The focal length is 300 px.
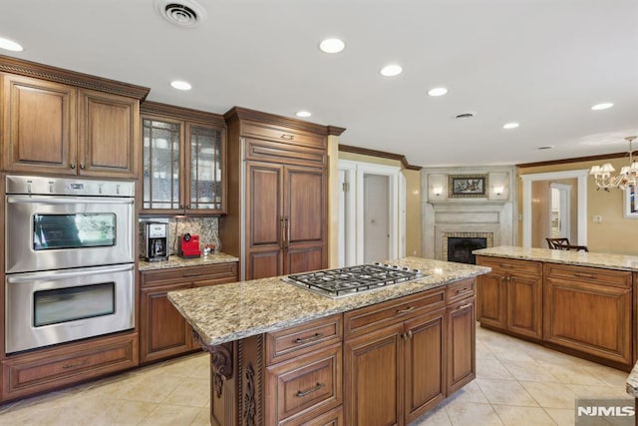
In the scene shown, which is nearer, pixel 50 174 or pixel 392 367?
pixel 392 367

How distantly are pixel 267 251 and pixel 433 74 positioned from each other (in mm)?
2290

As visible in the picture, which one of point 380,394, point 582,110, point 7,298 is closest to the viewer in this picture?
point 380,394

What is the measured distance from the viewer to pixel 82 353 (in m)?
2.36

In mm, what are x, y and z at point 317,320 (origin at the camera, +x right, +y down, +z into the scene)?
(-7, 511, 1429)

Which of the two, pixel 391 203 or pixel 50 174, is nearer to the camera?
pixel 50 174

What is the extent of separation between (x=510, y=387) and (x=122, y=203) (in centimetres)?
353

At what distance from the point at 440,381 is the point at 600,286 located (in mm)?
1874

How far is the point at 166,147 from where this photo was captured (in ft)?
10.0

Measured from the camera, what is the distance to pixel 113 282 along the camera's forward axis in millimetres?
2492

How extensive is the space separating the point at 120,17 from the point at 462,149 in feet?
16.3

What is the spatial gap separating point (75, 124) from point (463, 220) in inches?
275

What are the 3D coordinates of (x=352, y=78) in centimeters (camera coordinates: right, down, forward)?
(27, -107, 239)

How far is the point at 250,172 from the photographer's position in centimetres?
317

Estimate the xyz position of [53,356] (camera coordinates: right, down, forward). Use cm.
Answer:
(-199, 107, 225)

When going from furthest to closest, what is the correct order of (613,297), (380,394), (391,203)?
1. (391,203)
2. (613,297)
3. (380,394)

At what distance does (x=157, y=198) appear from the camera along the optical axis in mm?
3012

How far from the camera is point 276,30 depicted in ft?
5.77

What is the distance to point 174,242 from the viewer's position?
341cm

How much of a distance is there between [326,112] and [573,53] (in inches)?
80.0

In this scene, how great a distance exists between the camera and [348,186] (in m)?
4.95

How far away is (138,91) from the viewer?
2.58 meters
